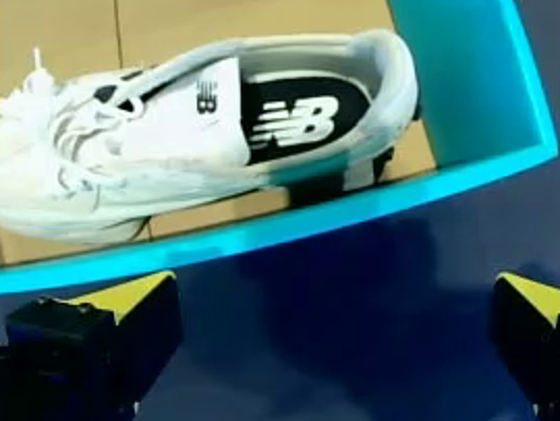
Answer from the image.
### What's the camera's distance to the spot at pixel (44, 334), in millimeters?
~75 millimeters.

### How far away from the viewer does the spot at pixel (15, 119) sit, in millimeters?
~219 millimeters.

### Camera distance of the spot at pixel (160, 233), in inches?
~12 inches.

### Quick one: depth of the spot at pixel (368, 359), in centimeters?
~31 centimeters.

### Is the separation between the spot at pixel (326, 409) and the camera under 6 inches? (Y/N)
N.

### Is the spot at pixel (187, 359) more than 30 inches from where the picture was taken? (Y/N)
N.

